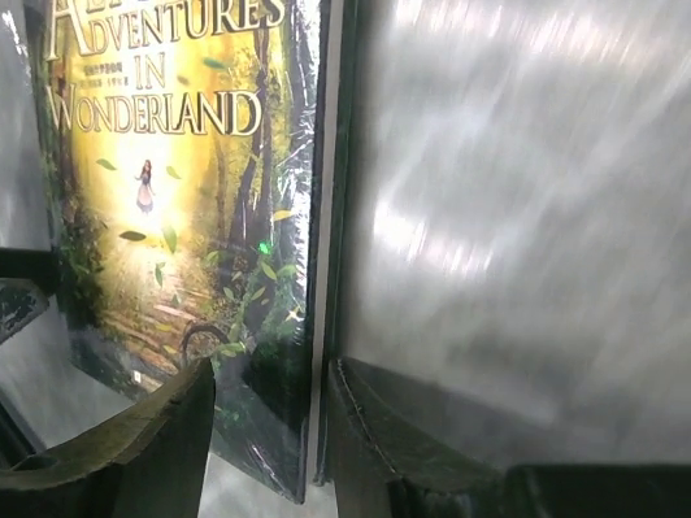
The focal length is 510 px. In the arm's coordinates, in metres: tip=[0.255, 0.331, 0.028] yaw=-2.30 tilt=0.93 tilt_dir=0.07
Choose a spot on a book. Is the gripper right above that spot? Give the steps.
Book: pixel (172, 195)
Spot straight below the gripper: (268, 371)
Offset right in the picture ~ -0.039 m
Offset up in the picture ~ 0.050 m
Picture right, in the arm's axes = (cos(yaw), sin(yaw)) = (cos(-2.30), sin(-2.30)) = (-0.666, -0.746)
Picture up, in the arm's axes = (-sin(yaw), cos(yaw)) = (0.746, -0.666)
Move = offset right * picture right + offset up * picture up = -0.039 * (-0.666, -0.746) + 0.050 * (0.746, -0.666) = (0.063, -0.004) m
Goal = tip + move = (0.255, 0.331) + (0.063, -0.004) = (0.318, 0.327) m
Distance to move = sqrt(0.063**2 + (-0.004)**2) = 0.063 m
Lined up (within 0.02 m)? 0.063 >= 0.02, so no
